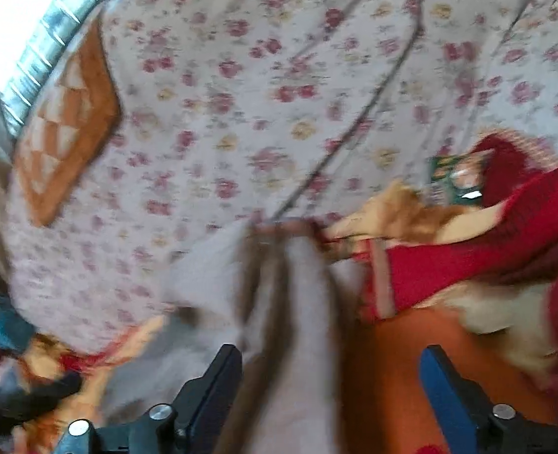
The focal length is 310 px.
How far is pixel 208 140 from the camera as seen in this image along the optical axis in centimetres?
39.6

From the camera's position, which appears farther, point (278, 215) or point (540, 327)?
point (278, 215)

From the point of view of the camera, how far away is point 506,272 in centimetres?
16.3

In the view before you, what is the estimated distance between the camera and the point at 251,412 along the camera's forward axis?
0.522 ft

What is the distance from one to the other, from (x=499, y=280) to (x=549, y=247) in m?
0.04

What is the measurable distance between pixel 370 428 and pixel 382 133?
0.28m

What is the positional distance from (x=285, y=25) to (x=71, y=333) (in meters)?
0.81

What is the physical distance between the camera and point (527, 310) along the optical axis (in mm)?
134

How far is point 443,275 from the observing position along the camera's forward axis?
197 mm

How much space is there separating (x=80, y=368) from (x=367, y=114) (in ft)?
2.71

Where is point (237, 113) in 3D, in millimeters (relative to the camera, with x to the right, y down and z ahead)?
(-57, -147, 378)

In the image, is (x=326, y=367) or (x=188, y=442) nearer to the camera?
(x=188, y=442)

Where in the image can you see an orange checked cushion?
[66,117]

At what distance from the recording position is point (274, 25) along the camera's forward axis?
1.115 ft

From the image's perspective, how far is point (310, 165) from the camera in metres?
0.34

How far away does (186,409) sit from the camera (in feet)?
0.24

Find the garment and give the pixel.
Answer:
[294, 356]

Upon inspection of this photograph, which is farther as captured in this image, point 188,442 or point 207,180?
point 207,180

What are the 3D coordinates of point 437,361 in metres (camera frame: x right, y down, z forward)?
(0.053, 0.044, 0.085)
